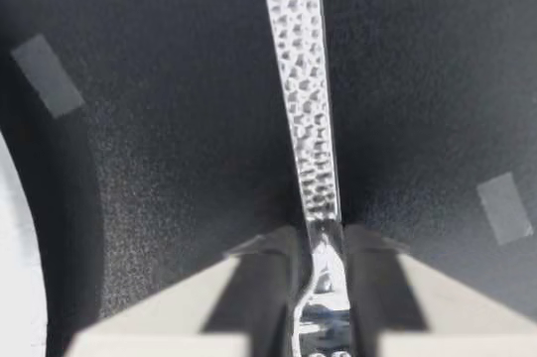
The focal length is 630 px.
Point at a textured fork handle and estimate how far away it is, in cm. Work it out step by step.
Location: (296, 20)
Edges: (287, 113), (329, 107)
Span in pixels = √((329 − 287)² + (113 − 107)²) = 42 px
True span ≈ 1.0 cm
Distance from the camera = focal length × true span / span in pixels = 630 × 1.0 / 42 = 15.0 cm
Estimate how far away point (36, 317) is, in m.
0.170
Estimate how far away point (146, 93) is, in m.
0.155
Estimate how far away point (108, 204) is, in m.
0.167
